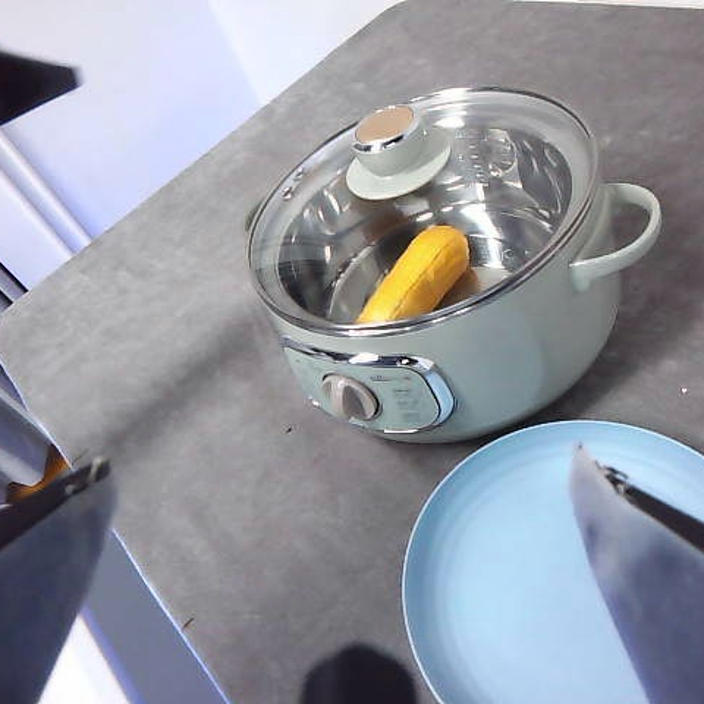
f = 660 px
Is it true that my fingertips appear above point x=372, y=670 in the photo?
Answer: Yes.
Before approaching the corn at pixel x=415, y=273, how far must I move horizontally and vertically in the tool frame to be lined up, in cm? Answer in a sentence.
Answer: Move 4.9cm to the right and 4.8cm down.
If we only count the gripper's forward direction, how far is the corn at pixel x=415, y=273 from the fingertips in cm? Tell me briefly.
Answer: Roughly 34.7cm ahead of the tips.
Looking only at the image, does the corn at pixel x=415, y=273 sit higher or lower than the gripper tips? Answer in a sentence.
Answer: The corn at pixel x=415, y=273 is higher in the image.
